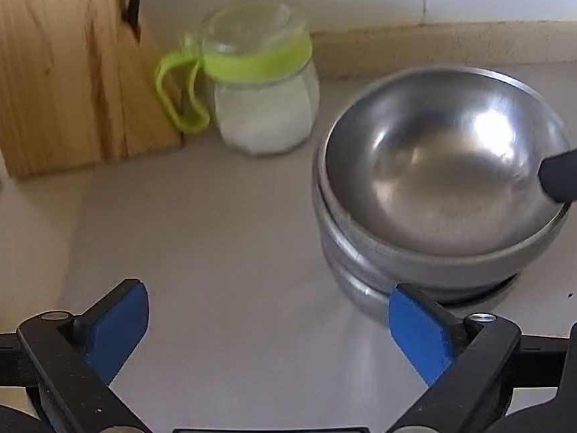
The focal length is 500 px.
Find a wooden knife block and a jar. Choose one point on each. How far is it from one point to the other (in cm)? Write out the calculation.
Wooden knife block: pixel (67, 75), depth ≈ 35.1 cm
Jar: pixel (252, 48), depth ≈ 32.8 cm
Offset across the image ≈ 14.3 cm
Depth offset = 35.1 − 32.8 = 2.3 cm
Total distance = √(offset across the image² + depth offset²) = √(14.3² + 2.3²) = 14.5 cm
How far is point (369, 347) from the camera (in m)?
0.267
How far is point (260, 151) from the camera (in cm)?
38.3
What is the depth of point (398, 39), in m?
0.431
